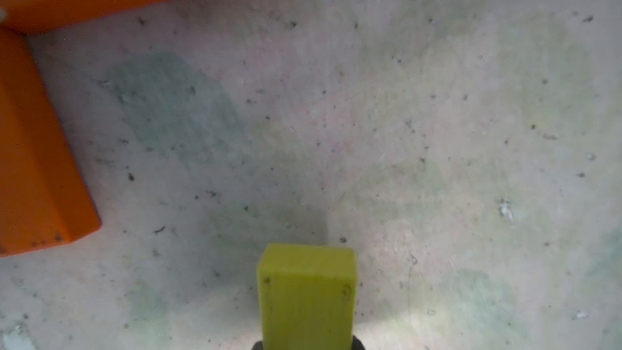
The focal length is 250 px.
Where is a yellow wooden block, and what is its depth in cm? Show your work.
Location: (310, 317)
Endpoints: (262, 327), (351, 327)
Size in pixels = 351 - 262 = 89 px
True size ≈ 2.7 cm
Depth = focal length · true size / size in pixels = 250 · 2.7 / 89 = 7.6 cm
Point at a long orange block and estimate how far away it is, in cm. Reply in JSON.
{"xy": [17, 178], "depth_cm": 7.6}
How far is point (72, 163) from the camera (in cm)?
8.6
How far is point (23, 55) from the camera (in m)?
0.077
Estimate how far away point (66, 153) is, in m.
0.085
